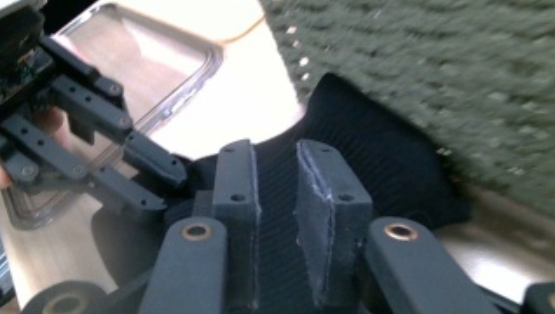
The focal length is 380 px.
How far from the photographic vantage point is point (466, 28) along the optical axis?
0.385ft

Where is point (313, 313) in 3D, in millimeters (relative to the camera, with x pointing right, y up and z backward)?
(12, -54, -134)

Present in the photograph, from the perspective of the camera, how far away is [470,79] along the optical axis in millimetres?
130

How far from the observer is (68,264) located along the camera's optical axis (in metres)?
0.218

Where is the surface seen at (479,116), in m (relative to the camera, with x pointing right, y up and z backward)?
(0.070, 0.015, -0.139)

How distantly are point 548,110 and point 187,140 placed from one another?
193 millimetres

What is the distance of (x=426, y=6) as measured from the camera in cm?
12.1

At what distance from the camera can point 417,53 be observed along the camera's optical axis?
0.453ft

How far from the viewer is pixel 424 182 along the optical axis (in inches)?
5.93

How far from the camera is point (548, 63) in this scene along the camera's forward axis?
108mm

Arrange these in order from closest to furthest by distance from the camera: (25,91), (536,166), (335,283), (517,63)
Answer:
1. (335,283)
2. (517,63)
3. (536,166)
4. (25,91)

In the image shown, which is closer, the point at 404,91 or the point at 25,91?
the point at 404,91

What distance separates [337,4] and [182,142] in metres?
0.144

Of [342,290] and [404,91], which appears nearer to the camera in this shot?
[342,290]

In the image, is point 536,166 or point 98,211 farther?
point 98,211

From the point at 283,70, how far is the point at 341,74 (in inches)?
3.43

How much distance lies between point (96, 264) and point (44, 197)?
8.7 centimetres

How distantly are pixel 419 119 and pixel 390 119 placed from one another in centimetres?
1.2

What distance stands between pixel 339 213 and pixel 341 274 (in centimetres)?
1.3

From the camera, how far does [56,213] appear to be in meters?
0.249

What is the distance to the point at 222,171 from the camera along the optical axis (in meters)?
0.089

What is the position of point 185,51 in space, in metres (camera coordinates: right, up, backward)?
(-0.080, 0.092, -0.321)

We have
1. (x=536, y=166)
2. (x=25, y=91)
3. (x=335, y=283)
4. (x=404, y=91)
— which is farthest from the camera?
(x=25, y=91)
